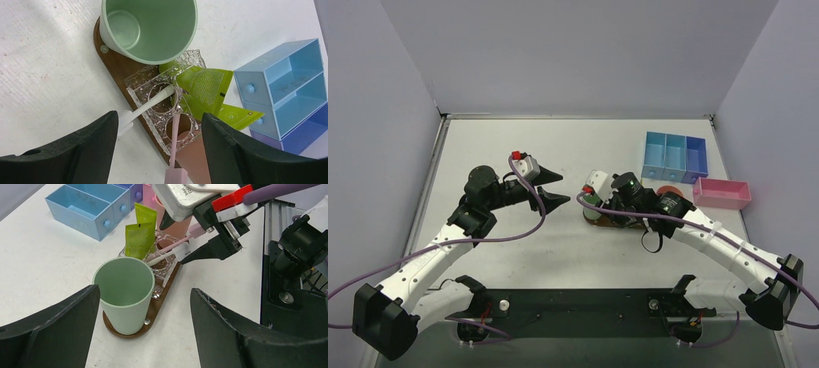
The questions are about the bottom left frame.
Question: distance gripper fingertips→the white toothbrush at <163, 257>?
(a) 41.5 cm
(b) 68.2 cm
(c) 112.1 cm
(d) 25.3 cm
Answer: (d)

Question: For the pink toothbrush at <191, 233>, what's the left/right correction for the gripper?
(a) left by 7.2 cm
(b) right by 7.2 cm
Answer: (b)

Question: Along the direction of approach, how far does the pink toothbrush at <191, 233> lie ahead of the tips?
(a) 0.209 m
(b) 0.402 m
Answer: (a)

